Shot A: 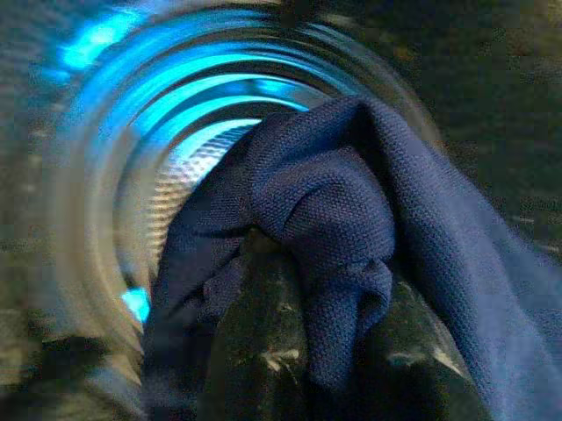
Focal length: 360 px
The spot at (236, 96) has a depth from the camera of 50.8 centimeters.
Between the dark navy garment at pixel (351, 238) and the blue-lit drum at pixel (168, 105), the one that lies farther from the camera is the blue-lit drum.
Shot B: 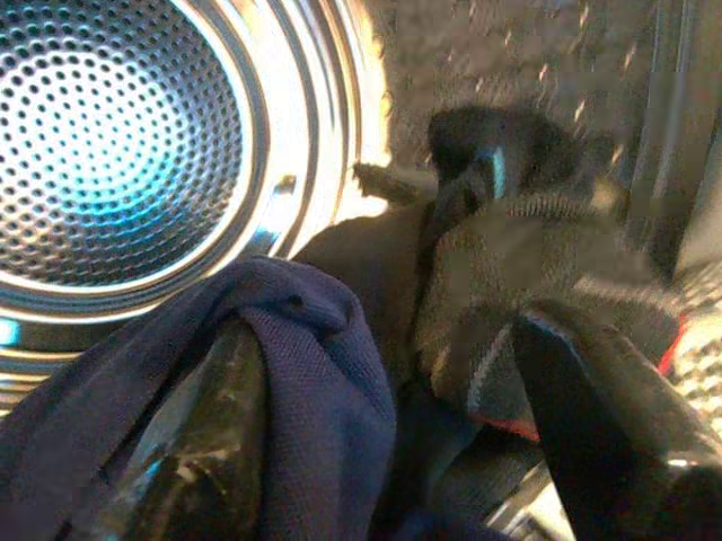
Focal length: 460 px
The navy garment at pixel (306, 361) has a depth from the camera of 8.2 centimeters.
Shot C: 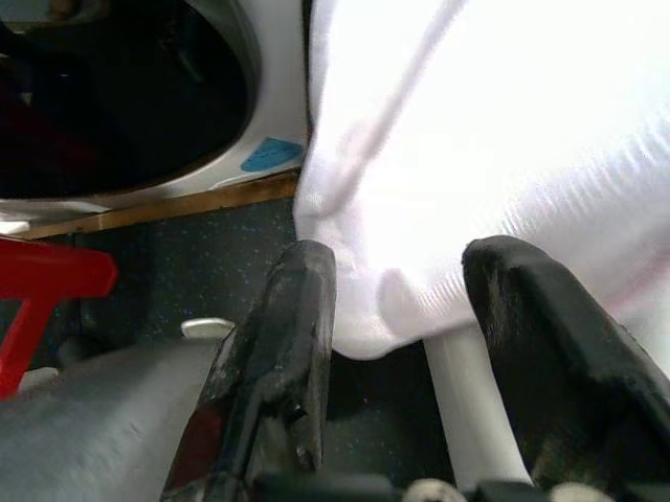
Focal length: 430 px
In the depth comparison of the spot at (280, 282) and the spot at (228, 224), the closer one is the spot at (280, 282).
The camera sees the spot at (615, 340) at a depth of 6.1 centimeters.
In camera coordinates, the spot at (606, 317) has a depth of 6.5 centimeters.
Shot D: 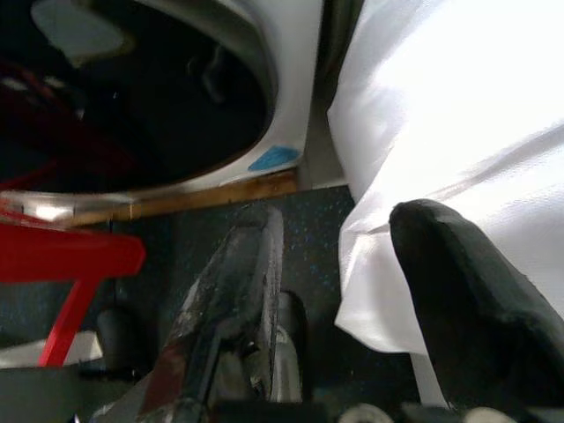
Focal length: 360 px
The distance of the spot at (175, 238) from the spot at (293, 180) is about 26.6 centimeters.
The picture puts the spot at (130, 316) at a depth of 64.2 centimeters.
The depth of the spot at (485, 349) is 6.2 centimeters.
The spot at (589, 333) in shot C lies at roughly 6.2 centimeters from the camera.
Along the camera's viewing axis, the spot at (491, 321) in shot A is 8.1 centimeters out.
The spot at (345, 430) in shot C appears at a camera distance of 62.9 centimeters.
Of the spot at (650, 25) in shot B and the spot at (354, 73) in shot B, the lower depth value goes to the spot at (650, 25) in shot B.
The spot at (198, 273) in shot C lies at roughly 65.7 centimeters from the camera.
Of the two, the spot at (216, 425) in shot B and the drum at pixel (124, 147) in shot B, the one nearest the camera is the spot at (216, 425) in shot B.
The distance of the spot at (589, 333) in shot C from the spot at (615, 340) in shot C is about 0.3 centimeters.
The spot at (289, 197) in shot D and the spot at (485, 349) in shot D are 60.8 centimeters apart.
